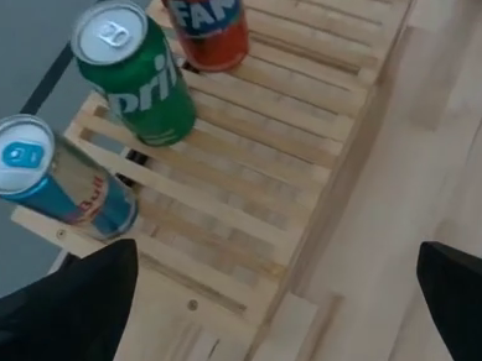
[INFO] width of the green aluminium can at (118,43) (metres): 0.057
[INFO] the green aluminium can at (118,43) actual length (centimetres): 12.3
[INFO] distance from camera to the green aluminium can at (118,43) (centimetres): 26.6
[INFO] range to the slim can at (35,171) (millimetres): 231
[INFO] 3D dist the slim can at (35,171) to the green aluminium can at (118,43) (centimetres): 10.1
